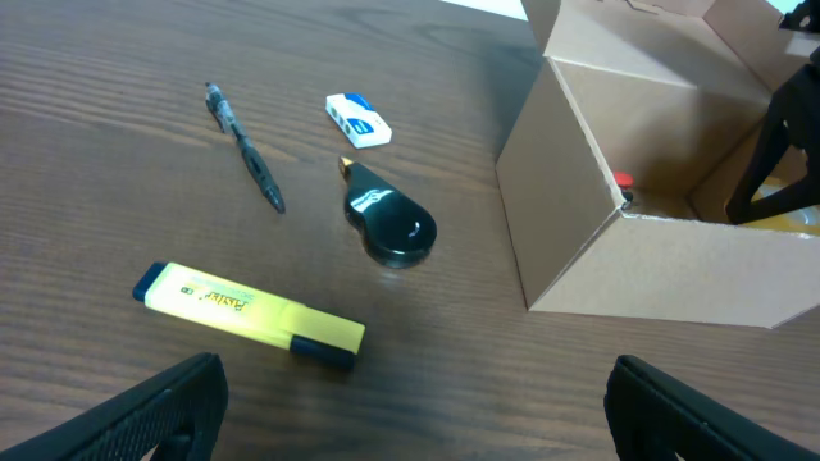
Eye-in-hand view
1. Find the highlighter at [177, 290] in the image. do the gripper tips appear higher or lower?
lower
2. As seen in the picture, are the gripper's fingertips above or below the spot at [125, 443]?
above
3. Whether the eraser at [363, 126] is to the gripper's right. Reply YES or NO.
NO
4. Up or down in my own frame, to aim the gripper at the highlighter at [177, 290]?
down
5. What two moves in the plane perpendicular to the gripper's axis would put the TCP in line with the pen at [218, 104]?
left by 0.145 meters; up by 0.022 meters
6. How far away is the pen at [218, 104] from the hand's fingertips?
about 0.286 meters
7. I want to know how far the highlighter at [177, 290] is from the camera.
about 0.206 meters
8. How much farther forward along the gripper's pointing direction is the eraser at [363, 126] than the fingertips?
about 0.247 meters
